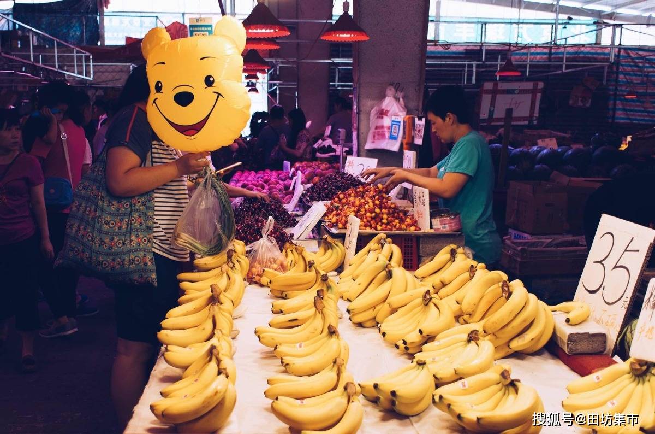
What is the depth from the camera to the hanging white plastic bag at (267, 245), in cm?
337.5
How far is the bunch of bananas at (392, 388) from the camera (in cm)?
178.1
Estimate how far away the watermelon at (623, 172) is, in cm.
804.7
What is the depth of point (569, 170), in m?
8.51
